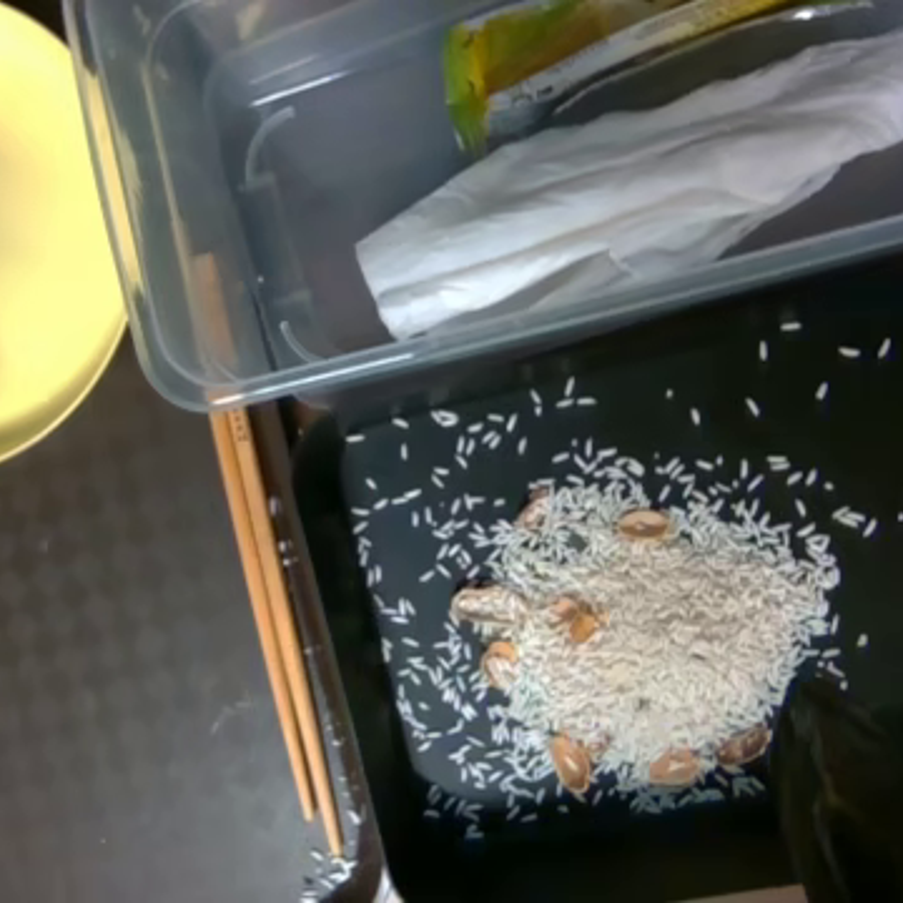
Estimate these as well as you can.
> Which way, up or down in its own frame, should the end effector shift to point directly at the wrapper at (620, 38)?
Up.
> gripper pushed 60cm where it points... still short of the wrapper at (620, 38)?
No.
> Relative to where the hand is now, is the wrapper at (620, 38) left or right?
right
